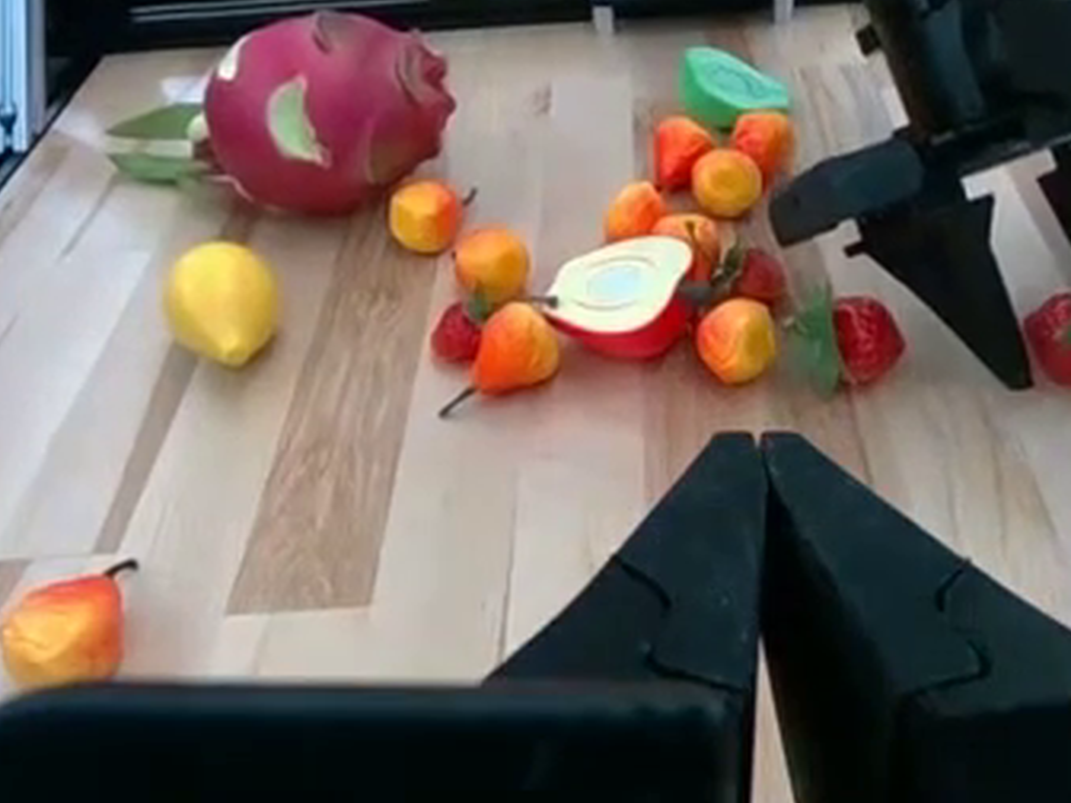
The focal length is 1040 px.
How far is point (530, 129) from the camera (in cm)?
53.9
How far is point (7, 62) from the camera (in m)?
0.56
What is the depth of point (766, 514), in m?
0.09
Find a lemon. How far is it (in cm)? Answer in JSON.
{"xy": [218, 288], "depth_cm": 39.4}
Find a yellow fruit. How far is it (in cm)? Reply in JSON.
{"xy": [728, 170], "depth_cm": 45.6}
